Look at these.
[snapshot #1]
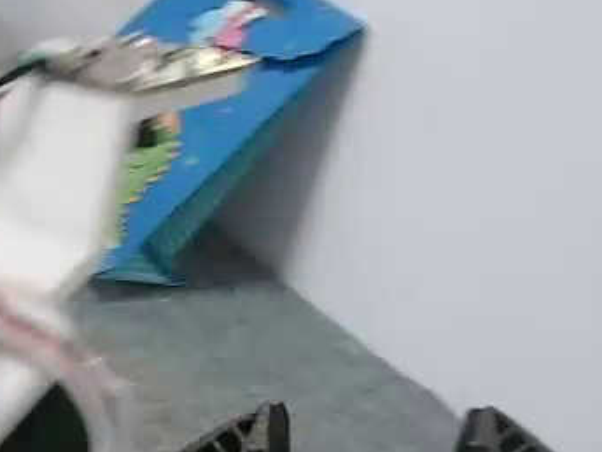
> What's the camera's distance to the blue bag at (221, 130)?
23.7 in
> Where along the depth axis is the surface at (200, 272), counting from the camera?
23.1 in
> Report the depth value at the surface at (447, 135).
21.8 in
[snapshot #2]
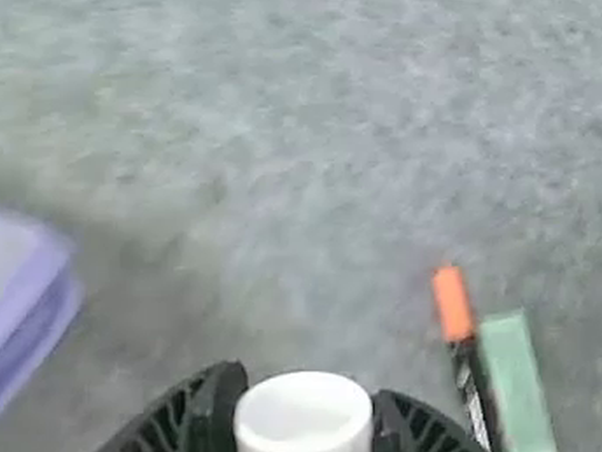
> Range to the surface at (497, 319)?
11.6 in
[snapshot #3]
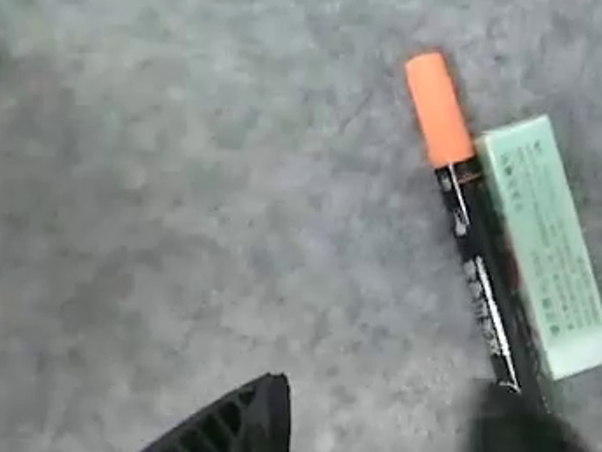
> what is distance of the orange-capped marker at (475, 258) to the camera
7.7 in
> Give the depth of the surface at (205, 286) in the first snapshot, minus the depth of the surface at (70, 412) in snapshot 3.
14.7 in
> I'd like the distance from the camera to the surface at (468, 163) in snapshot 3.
7.7 in
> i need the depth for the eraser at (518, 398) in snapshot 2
11.4 in
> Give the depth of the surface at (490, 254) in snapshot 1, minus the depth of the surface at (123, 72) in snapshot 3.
13.3 in
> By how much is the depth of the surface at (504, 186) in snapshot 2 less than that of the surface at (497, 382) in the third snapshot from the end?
9.0 in
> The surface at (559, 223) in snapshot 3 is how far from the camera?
7.7 in
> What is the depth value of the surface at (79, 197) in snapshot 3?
7.7 in
